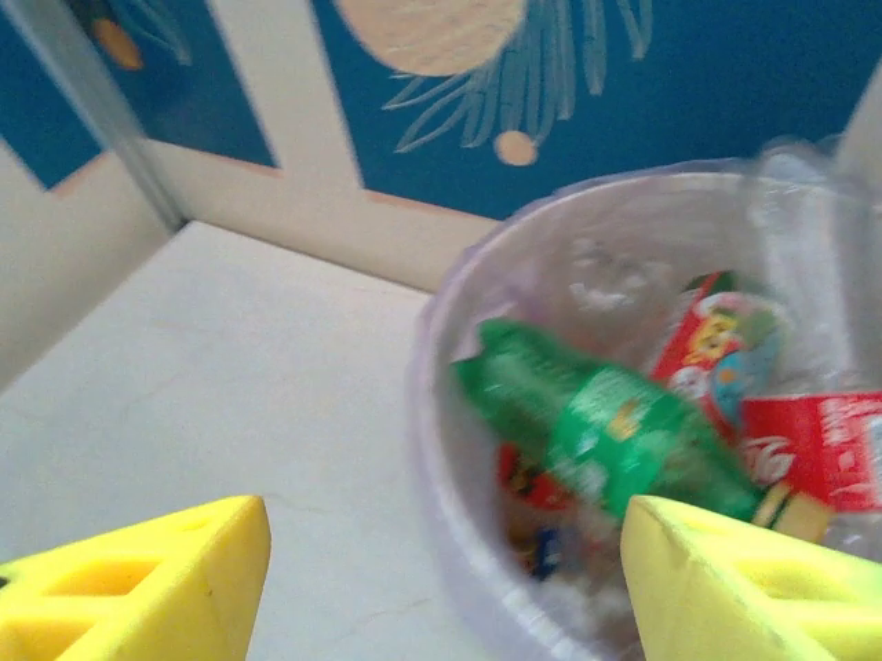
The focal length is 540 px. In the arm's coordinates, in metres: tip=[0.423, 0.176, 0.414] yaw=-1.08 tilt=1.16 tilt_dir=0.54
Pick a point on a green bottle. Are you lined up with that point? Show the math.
Green bottle: pixel (607, 428)
Going straight down, the gripper lands at: (483, 646)
Gap right in the image ~ 0.053 m
Gap up in the image ~ 0.075 m
Image right, in the arm's axes = (cos(yaw), sin(yaw)) = (cos(-1.08), sin(-1.08)) = (0.471, -0.882)
Image up, in the arm's axes = (-sin(yaw), cos(yaw)) = (0.882, 0.471)
Move = gap right * image right + gap up * image up = 0.053 * (0.471, -0.882) + 0.075 * (0.882, 0.471) = (0.091, -0.011) m
Target = tip + move = (0.423, 0.176) + (0.091, -0.011) = (0.514, 0.165) m
Length of the move = sqrt(0.091**2 + (-0.011)**2) = 0.092 m
Lined up (within 0.02 m)? 0.092 >= 0.02, so no
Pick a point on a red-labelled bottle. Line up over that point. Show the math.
Red-labelled bottle: pixel (813, 444)
Going straight down, the gripper lands at: (483, 646)
Gap right in the image ~ 0.136 m
Gap up in the image ~ 0.069 m
Image right, in the arm's axes = (cos(yaw), sin(yaw)) = (cos(-1.08), sin(-1.08)) = (0.471, -0.882)
Image up, in the arm's axes = (-sin(yaw), cos(yaw)) = (0.882, 0.471)
Move = gap right * image right + gap up * image up = 0.136 * (0.471, -0.882) + 0.069 * (0.882, 0.471) = (0.125, -0.087) m
Target = tip + move = (0.423, 0.176) + (0.125, -0.087) = (0.548, 0.089) m
Length of the move = sqrt(0.125**2 + (-0.087)**2) = 0.152 m
Lined up before the move (within 0.02 m)? 0.152 >= 0.02, so no
